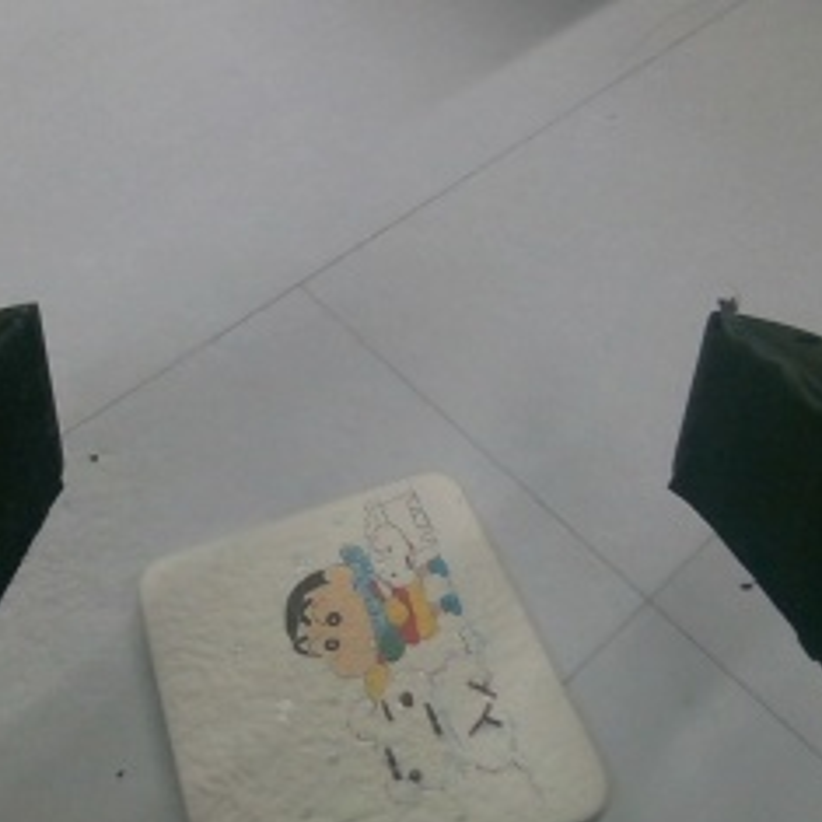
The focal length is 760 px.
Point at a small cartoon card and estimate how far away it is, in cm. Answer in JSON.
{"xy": [372, 718], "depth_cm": 11.4}
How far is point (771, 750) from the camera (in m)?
0.11
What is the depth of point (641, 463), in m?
0.14
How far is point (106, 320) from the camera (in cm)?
16.5
